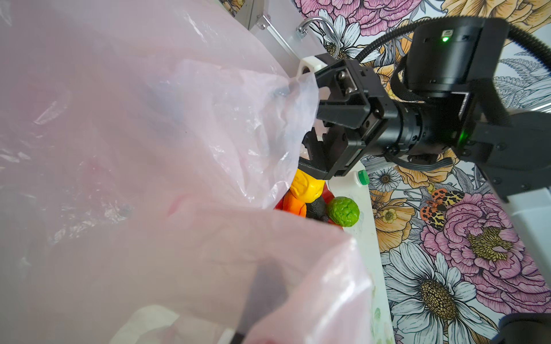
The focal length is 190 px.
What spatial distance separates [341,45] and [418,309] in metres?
0.849

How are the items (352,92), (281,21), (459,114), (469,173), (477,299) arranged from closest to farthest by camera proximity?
1. (352,92)
2. (459,114)
3. (281,21)
4. (477,299)
5. (469,173)

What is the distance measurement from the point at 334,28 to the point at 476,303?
86.2 cm

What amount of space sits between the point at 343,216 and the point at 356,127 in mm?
305

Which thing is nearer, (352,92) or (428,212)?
(352,92)

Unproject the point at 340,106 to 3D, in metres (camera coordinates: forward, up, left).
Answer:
(0.168, 0.049, -0.062)

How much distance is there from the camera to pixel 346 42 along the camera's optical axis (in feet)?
1.833

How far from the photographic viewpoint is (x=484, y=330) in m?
0.547

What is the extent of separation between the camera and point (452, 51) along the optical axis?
18.7 centimetres

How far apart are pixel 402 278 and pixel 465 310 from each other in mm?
168

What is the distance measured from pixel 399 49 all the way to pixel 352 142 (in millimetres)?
557

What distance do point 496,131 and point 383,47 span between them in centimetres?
49.3

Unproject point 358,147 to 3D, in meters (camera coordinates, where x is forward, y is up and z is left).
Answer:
(0.192, 0.018, -0.088)

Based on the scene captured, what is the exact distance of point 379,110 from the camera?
17.3 centimetres

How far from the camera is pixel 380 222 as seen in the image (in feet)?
2.780

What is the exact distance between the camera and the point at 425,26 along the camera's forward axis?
0.659 feet

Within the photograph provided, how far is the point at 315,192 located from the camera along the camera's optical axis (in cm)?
37.7

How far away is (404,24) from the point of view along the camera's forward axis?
0.509 metres

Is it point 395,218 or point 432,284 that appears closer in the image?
point 432,284

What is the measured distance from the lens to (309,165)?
223 mm

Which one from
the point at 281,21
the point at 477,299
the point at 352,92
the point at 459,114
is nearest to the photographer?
the point at 352,92

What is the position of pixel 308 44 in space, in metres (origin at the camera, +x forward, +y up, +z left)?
(0.362, 0.214, -0.074)

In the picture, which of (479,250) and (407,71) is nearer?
(407,71)
